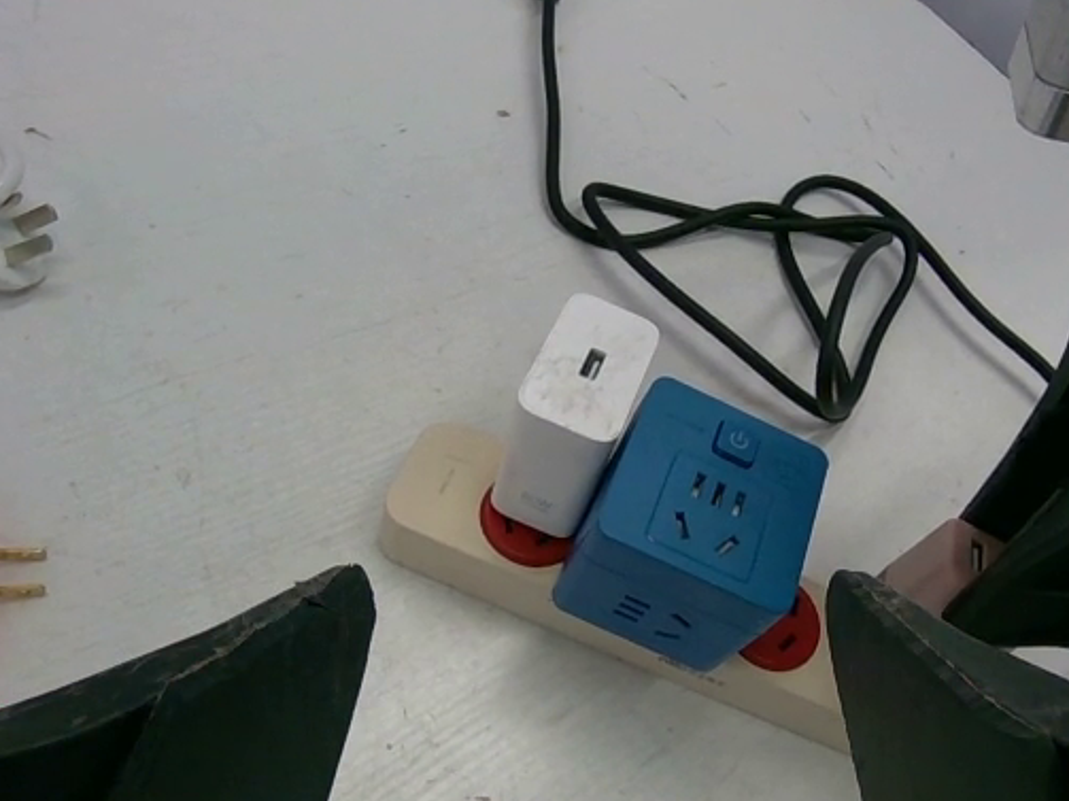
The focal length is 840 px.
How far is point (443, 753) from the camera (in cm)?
26.9
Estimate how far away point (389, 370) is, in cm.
33.5
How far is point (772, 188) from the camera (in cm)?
46.0
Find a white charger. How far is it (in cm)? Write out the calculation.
Location: (587, 375)
Endpoints: (522, 521), (617, 307)
Apparent span = sqrt((617 - 522)^2 + (521 - 307)^2) = 234 px
True span ≈ 7.5 cm
Distance from the camera = focal length * true span / apparent span = 840 * 7.5 / 234 = 26.9 cm
